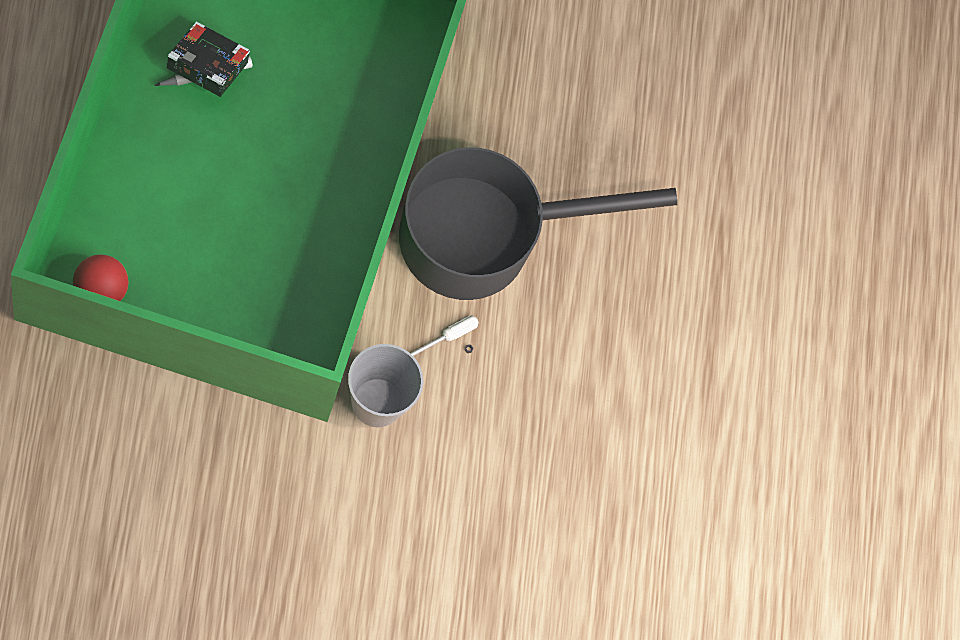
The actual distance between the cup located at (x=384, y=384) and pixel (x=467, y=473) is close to 15 cm.
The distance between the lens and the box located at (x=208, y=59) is 335 cm.
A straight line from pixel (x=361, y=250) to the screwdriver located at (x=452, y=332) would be 16 cm long.
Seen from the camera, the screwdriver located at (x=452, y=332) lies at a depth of 332 cm.
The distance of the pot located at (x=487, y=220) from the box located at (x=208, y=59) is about 40 cm.
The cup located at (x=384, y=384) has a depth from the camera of 330 cm.
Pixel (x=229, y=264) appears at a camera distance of 332 cm.
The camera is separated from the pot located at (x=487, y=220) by 339 cm.
